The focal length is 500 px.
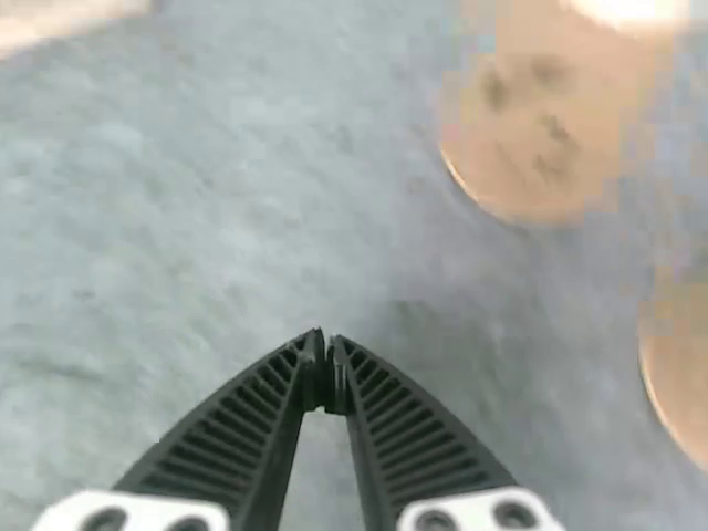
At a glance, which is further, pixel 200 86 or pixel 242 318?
pixel 200 86

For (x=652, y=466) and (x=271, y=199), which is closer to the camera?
(x=652, y=466)

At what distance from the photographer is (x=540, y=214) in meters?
0.211

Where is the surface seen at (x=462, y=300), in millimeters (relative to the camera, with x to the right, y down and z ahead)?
(45, 16, 199)

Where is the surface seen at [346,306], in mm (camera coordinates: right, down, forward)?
(-1, 19, 202)

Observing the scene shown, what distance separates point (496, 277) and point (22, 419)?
7.57 inches

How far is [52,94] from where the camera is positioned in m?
0.255

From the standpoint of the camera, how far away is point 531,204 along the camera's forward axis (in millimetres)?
211

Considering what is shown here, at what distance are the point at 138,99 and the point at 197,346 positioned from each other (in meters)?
0.130

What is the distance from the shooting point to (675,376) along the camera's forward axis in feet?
0.606

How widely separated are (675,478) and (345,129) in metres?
0.183

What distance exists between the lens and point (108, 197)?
0.230 meters

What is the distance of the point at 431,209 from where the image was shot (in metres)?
0.210

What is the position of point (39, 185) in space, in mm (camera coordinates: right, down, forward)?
(-145, -35, 237)

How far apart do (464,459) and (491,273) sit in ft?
0.404

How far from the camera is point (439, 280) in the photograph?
0.663ft

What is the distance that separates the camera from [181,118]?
0.241m

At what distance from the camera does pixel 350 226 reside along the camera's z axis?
21.0cm

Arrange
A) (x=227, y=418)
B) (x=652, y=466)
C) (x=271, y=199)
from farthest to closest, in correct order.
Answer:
1. (x=271, y=199)
2. (x=652, y=466)
3. (x=227, y=418)

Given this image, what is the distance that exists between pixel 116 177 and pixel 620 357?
22.4cm

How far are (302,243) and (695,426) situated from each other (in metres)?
0.159

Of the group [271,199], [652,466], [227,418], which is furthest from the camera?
[271,199]
